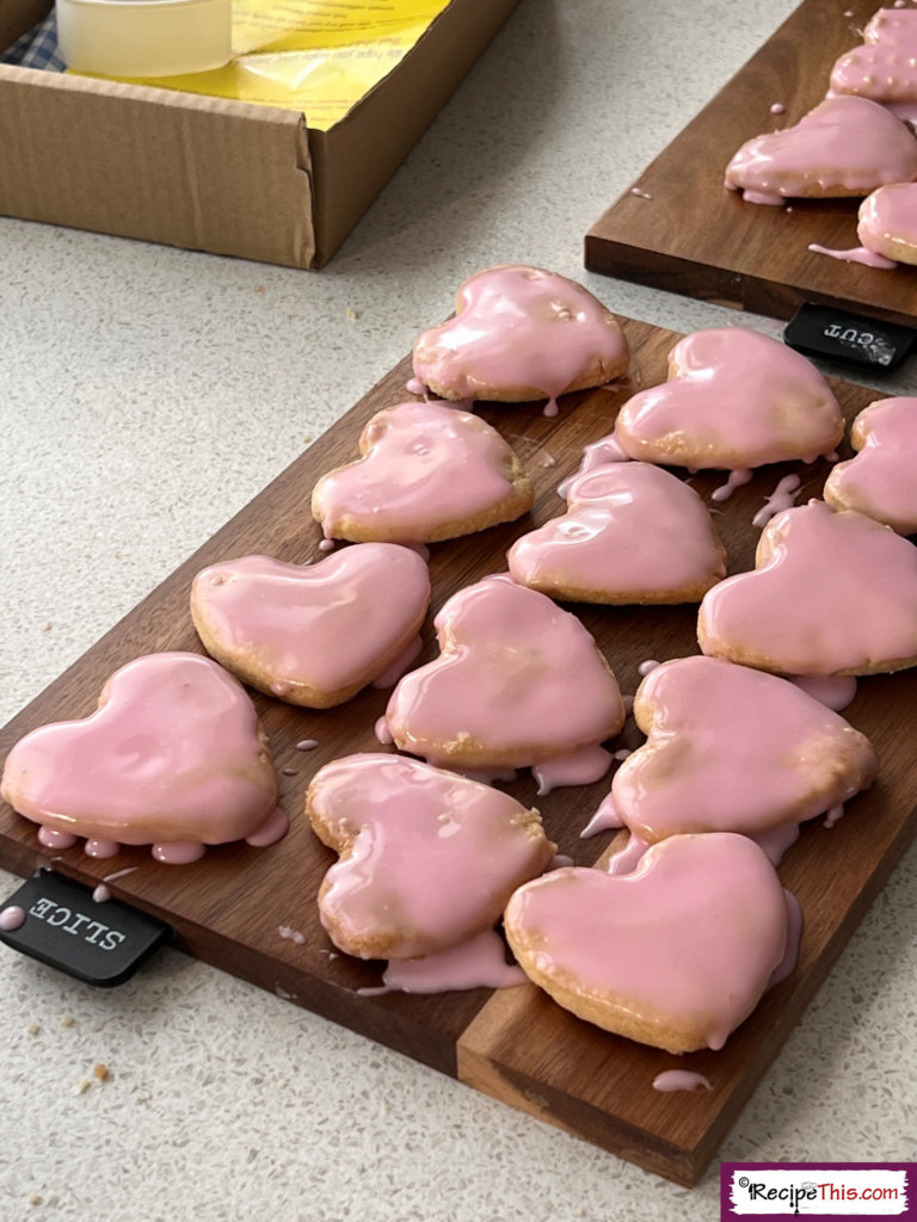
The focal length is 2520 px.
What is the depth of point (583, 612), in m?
0.759
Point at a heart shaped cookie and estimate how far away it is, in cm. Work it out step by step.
Position in the image: (658, 939)
Edge pixels: (514, 952), (787, 925)
Span in pixels = √((787 - 514)² + (952 - 925)²) = 274 px
Physical span ≈ 7.0 cm
Distance from the camera = focal length · physical span / span in pixels = 2520 · 7.0 / 274 = 64.4 cm
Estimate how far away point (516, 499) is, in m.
0.785
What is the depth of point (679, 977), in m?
0.632
